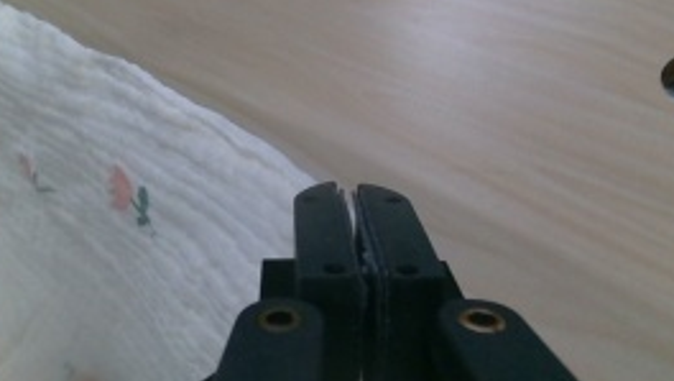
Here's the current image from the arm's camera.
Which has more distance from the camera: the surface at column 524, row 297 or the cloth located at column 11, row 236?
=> the cloth located at column 11, row 236
